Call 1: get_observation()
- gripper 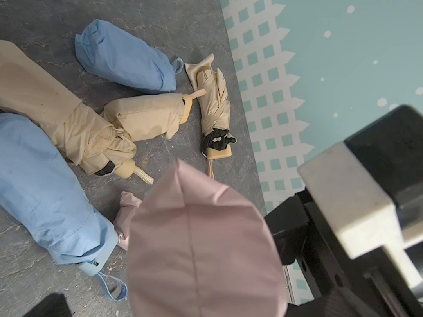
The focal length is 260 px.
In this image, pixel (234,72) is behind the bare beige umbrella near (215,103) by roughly 7.9 in.
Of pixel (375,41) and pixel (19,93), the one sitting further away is pixel (375,41).
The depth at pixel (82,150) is 11.1 in.
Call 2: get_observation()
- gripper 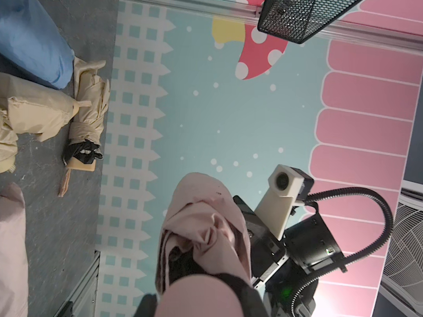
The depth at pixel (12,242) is 10.8 in.
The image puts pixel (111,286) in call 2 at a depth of 32.1 in.
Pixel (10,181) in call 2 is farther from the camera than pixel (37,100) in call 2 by 1.8 in.
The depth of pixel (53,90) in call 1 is 10.1 in.
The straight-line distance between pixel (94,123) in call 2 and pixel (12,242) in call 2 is 10.5 in.
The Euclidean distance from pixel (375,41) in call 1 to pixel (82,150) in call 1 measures 26.1 in.
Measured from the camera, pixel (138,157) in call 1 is 15.8 in away.
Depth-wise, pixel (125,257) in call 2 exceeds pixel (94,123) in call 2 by 12.3 in.
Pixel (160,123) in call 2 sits 30.7 in from the camera.
